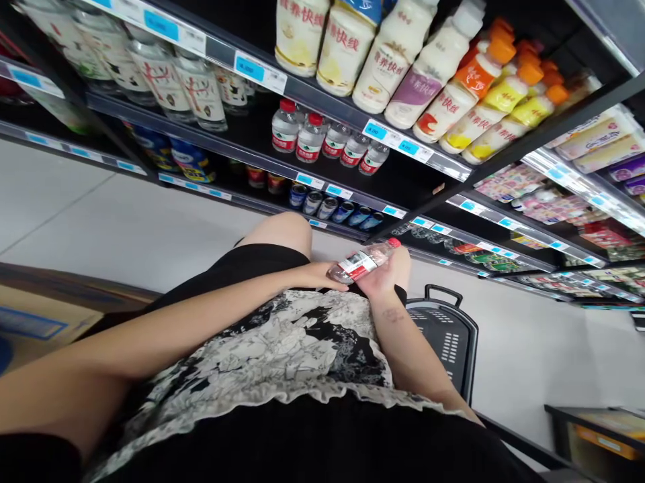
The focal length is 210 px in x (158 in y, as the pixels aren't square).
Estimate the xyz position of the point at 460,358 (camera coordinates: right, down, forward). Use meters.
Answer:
(0.483, 0.560, 0.663)

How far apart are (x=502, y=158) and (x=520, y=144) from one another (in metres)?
0.04

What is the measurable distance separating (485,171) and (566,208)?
1.247 feet

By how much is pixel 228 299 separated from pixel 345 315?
174 mm

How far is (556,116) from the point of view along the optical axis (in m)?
0.26

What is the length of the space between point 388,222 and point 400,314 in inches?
22.62

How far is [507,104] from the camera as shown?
0.28 meters

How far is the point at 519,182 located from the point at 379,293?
0.55 m

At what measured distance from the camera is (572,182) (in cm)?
33.4

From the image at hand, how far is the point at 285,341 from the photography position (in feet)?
0.93

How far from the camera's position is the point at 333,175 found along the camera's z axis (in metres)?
1.13

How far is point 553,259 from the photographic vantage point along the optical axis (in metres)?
0.81

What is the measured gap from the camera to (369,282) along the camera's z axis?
0.45 metres

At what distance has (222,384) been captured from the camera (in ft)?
0.81

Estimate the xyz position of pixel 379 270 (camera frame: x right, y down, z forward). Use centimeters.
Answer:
(12.7, 8.5, 46.1)

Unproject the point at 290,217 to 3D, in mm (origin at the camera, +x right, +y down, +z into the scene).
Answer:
(-70, -81, 580)

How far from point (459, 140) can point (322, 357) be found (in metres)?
0.55

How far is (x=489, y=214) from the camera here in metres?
0.55
